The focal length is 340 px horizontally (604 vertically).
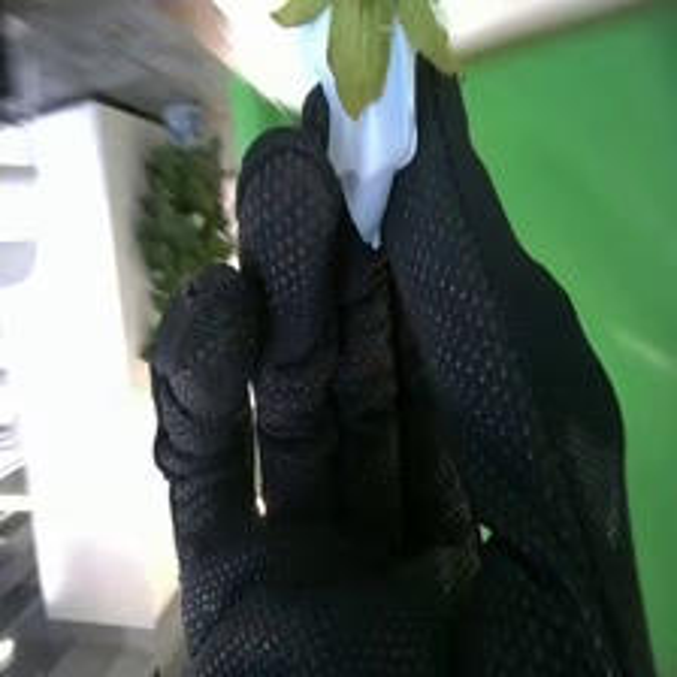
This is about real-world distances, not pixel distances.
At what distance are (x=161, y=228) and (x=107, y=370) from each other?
72.2 centimetres

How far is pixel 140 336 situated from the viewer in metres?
2.647

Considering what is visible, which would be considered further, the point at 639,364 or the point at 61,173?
the point at 61,173

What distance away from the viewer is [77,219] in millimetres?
2454

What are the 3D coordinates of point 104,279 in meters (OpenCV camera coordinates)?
(-1.739, -0.233, 2.479)

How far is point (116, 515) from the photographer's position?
2645mm

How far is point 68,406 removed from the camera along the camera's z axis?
8.574 ft

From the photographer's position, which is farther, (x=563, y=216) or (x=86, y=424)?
(x=86, y=424)

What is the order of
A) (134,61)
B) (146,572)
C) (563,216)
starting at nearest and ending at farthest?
(563,216) → (134,61) → (146,572)

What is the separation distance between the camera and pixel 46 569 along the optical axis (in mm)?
2795

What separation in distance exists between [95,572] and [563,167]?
11.243ft

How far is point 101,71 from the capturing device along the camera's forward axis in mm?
1976

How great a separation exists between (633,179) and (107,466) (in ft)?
10.612

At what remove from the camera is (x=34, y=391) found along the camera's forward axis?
2.645 m

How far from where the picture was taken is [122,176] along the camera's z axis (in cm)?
251.9

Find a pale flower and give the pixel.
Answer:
(370, 143)

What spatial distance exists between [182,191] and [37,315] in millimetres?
1194

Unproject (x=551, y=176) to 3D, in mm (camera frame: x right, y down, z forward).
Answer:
(652, -279, 1054)
